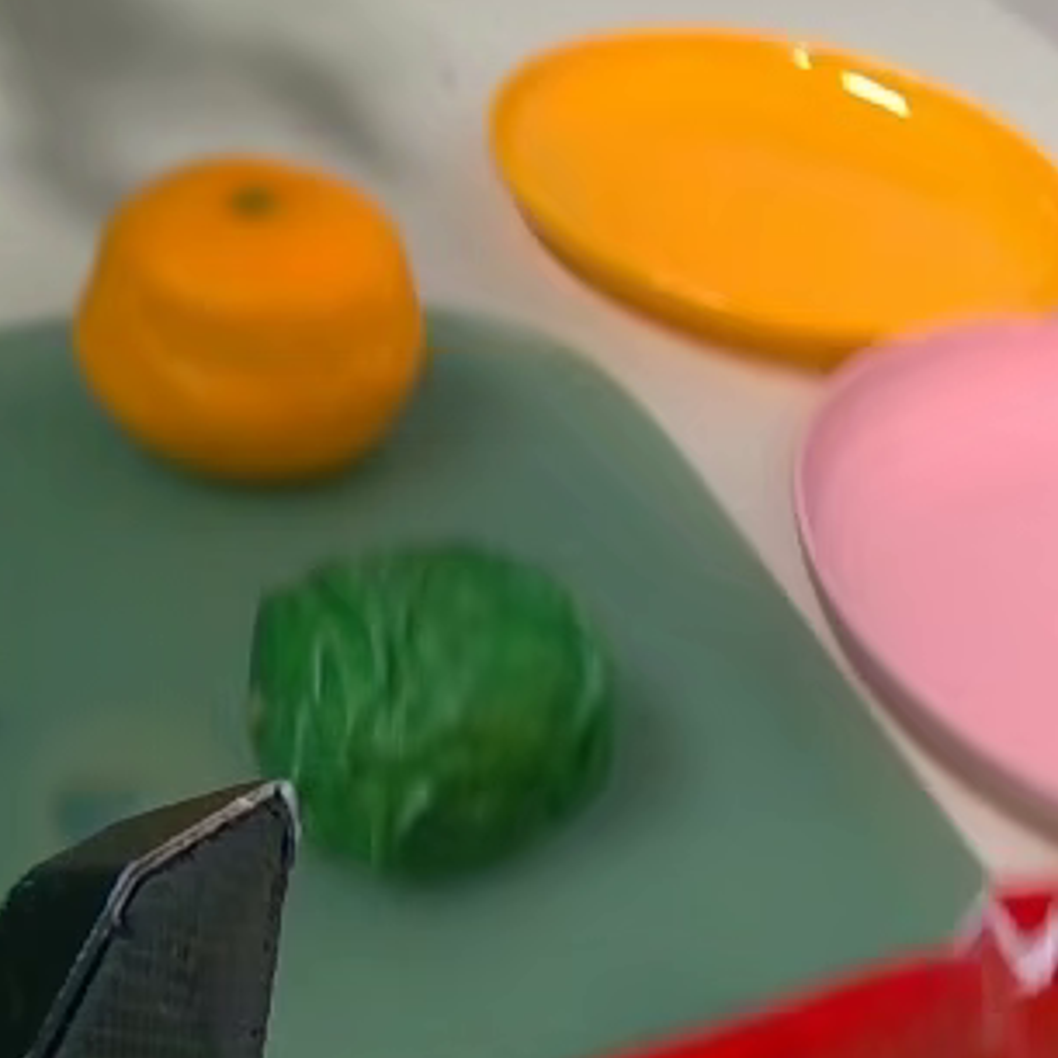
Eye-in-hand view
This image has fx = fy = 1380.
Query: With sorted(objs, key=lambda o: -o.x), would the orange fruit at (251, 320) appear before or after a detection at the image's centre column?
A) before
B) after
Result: B) after
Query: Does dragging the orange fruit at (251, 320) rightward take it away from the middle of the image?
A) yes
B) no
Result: B) no
